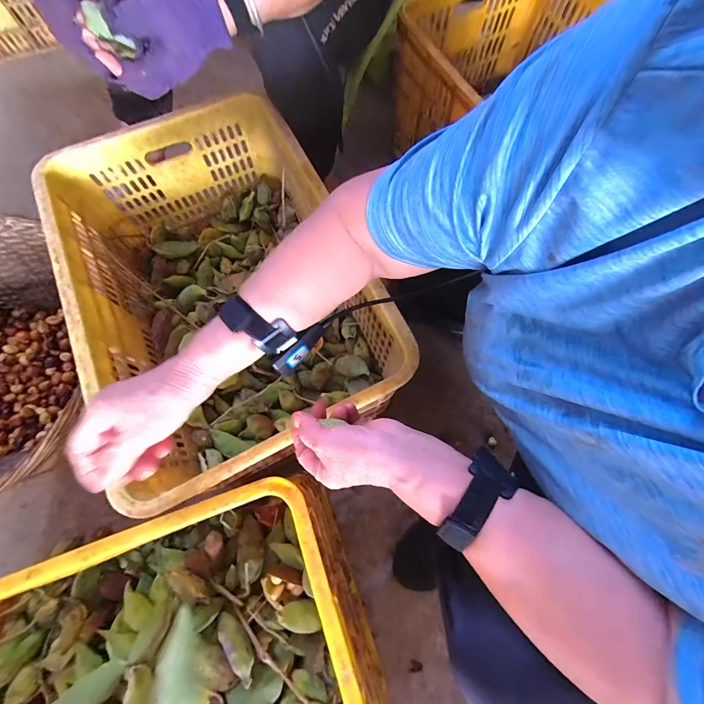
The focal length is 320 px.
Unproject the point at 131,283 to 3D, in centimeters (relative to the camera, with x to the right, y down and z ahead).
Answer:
(-43.4, -13.4, 62.5)

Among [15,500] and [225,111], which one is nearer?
[225,111]

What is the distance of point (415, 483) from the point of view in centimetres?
24.8

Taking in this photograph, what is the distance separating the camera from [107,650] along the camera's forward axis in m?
0.435

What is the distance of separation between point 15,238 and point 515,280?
905mm

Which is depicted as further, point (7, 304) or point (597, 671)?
point (7, 304)

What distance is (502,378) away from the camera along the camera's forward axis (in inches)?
10.07

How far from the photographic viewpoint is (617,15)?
0.439ft

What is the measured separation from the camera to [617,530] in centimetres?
20.0

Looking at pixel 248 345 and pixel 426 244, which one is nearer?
pixel 426 244

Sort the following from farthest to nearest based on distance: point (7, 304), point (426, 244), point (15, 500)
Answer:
1. point (7, 304)
2. point (15, 500)
3. point (426, 244)

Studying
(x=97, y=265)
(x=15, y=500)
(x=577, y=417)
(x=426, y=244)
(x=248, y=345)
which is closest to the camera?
(x=577, y=417)

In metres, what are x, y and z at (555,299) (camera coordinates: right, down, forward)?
(0.128, -0.033, 0.201)

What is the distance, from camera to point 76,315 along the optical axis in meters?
0.438

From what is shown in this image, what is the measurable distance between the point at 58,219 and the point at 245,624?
661 millimetres

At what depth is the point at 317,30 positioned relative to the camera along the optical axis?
1.429ft

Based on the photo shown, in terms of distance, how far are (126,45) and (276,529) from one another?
0.654 metres

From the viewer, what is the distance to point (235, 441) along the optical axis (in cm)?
58.3

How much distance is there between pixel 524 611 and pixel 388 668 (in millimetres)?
538

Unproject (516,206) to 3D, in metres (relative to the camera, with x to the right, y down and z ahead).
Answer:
(0.094, -0.083, 0.181)

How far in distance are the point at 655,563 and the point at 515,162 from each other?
0.241 m

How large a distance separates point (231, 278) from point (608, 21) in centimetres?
60.5

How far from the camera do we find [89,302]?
47.0 centimetres
